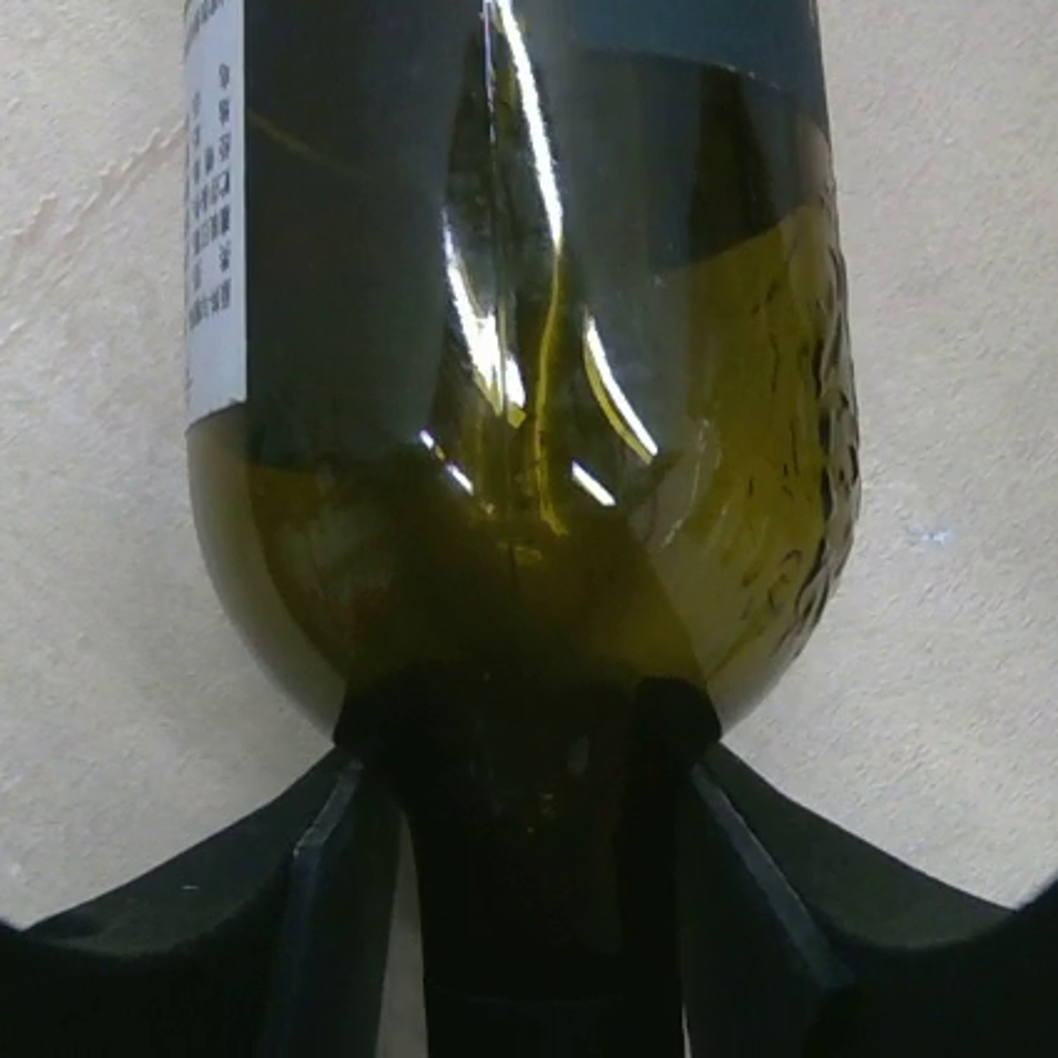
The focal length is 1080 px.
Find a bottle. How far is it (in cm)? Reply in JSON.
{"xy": [524, 404], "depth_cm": 10.2}
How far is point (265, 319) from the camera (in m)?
0.107
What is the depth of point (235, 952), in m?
0.065
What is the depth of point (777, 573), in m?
0.112
